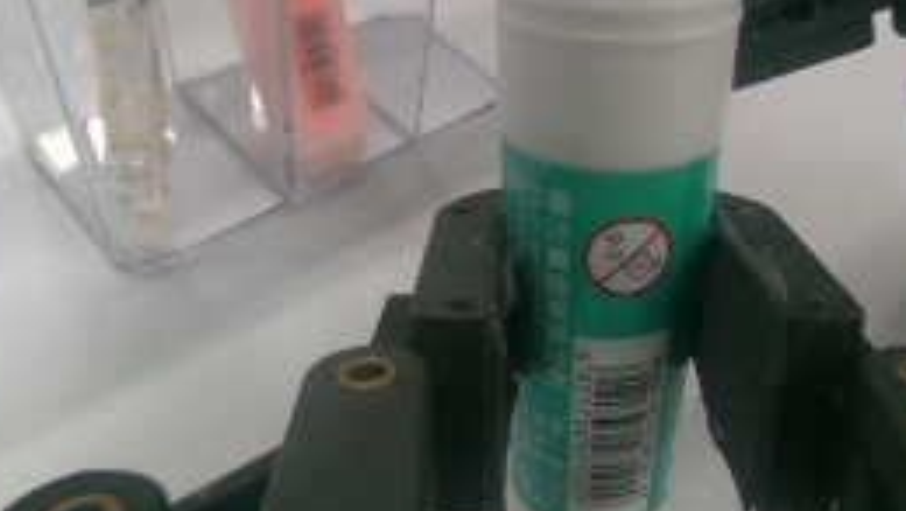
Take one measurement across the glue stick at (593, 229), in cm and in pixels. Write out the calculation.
Physical span ≈ 2.2 cm
Edge pixels: (505, 229), (704, 229)
Span in pixels = 704 - 505 = 199 px
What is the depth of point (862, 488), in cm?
6.3
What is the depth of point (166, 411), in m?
0.153
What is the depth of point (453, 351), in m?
0.070
